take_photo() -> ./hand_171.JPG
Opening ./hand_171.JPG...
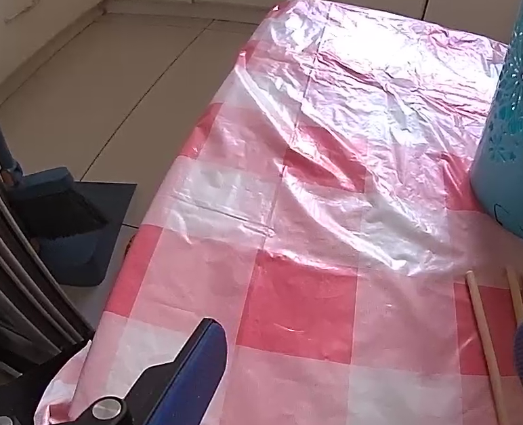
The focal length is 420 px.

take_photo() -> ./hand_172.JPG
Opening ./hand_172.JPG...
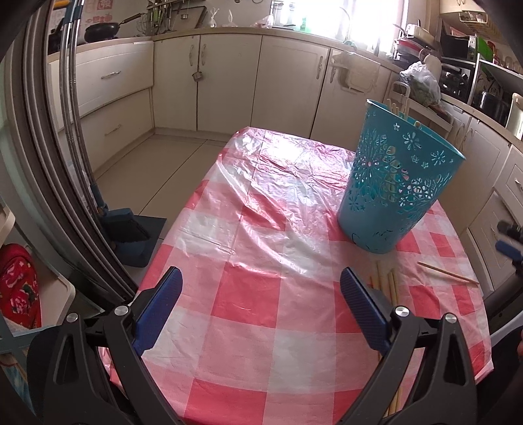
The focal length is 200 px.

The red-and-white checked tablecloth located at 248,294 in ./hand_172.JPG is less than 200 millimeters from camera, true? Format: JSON {"result": true}
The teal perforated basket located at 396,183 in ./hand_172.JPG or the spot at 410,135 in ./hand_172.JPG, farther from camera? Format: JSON {"result": "teal perforated basket located at 396,183 in ./hand_172.JPG"}
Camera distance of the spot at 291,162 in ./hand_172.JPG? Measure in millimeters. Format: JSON {"result_mm": 346}
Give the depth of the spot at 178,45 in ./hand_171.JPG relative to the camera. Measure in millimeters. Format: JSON {"result_mm": 1205}
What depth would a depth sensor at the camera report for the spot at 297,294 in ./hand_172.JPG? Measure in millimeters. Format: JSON {"result_mm": 173}
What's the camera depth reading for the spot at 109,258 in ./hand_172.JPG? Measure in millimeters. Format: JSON {"result_mm": 355}
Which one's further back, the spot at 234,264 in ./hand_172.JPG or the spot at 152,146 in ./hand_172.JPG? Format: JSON {"result": "spot at 152,146 in ./hand_172.JPG"}
